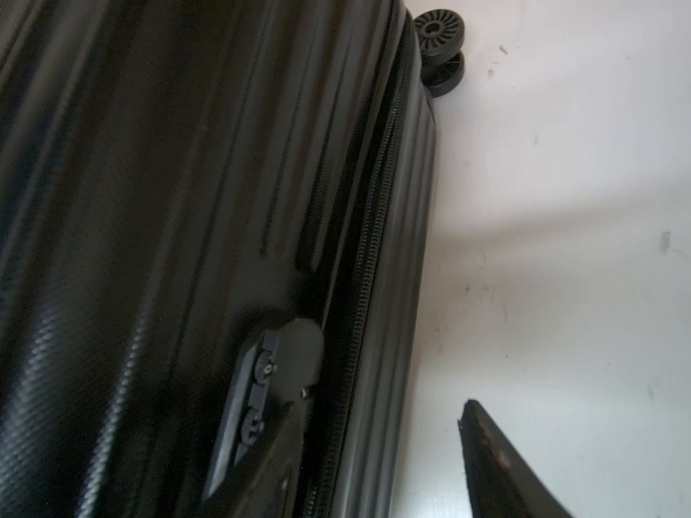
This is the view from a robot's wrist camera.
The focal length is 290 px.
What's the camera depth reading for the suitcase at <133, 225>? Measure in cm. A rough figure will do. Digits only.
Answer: 8
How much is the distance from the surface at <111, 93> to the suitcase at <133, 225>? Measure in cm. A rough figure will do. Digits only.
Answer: 3
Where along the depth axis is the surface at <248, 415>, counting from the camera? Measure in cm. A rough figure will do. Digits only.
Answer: 10
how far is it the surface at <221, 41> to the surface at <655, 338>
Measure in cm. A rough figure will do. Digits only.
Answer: 24
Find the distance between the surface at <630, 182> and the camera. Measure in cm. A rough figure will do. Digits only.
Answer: 17
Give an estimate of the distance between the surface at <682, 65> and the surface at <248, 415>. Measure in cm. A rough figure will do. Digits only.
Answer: 32
